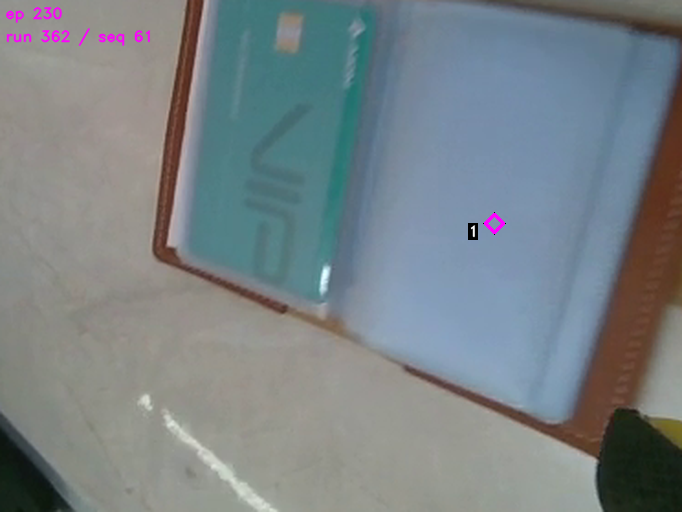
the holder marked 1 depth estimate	180 millimetres
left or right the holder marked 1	Right
